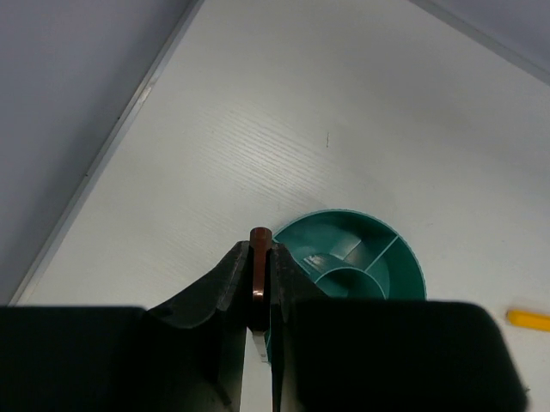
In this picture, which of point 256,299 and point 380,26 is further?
point 380,26

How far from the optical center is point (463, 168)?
37.7cm

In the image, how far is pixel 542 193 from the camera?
0.383 m

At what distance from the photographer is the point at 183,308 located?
0.075m

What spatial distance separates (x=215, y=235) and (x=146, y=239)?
72mm

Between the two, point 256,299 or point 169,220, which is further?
point 169,220

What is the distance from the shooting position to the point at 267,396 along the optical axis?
355 millimetres

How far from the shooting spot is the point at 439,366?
0.099 ft

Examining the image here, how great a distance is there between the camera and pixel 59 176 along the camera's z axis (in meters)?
0.348

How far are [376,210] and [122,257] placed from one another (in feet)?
0.910

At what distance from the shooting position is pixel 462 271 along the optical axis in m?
0.373

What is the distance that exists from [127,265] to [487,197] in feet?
1.327

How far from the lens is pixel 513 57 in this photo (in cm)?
38.6

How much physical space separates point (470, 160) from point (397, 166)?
8.7cm

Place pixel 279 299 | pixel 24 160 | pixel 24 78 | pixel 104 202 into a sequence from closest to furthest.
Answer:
pixel 279 299 → pixel 24 78 → pixel 24 160 → pixel 104 202

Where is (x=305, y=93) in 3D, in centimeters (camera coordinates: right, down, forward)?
(3.7, -12.9, 36.9)

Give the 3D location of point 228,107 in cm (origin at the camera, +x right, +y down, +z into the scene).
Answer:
(-4.7, -11.2, 36.3)

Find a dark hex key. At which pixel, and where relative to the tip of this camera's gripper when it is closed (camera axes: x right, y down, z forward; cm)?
[260, 262], offset (0.2, 0.1, -2.8)
